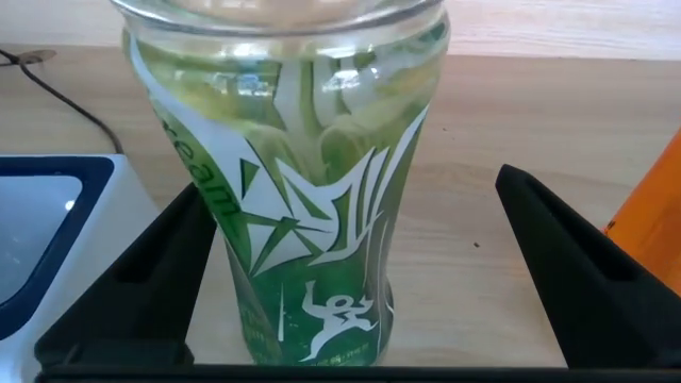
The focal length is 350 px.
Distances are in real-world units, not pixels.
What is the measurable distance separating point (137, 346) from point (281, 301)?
46mm

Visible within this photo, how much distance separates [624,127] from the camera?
0.31m

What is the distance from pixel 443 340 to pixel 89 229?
6.57 inches

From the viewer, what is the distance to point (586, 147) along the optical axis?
0.956 ft

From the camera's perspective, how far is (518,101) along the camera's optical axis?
1.118 ft

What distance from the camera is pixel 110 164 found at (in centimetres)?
16.6

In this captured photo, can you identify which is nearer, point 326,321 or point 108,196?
point 326,321

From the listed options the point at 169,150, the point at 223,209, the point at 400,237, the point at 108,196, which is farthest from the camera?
the point at 169,150

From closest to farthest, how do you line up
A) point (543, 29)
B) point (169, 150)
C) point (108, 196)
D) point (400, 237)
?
point (108, 196)
point (400, 237)
point (169, 150)
point (543, 29)

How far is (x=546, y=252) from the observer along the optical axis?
0.09 metres

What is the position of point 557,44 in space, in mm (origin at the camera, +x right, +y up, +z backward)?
(251, 170, -398)

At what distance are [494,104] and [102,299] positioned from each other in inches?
13.82

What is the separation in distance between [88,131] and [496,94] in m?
0.39

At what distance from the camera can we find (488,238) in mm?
219

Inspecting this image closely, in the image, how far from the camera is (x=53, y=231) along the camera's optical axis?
14.4 cm

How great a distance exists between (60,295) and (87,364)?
3.72 inches

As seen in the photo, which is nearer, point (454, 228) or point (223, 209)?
point (223, 209)

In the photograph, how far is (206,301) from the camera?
0.608 ft

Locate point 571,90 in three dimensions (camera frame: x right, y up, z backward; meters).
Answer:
(0.239, 0.104, -0.355)

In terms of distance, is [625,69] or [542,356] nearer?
[542,356]

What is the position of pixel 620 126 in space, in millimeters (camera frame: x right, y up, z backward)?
(255, 60, -313)

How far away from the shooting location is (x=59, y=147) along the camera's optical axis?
0.29 meters

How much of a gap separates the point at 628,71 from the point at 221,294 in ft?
1.56
